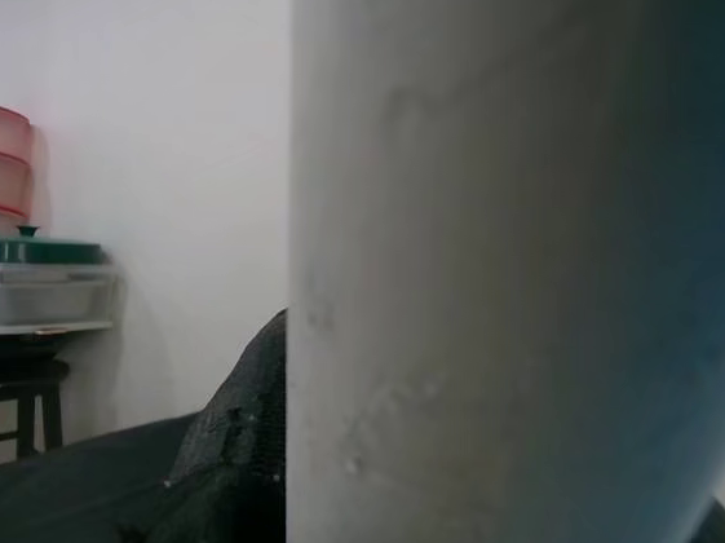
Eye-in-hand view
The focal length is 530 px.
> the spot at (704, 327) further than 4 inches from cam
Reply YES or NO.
NO
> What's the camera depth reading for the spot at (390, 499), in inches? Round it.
3
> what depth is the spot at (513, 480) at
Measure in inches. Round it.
3
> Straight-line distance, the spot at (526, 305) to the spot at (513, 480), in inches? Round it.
1
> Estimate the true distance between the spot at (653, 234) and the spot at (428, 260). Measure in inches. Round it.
1
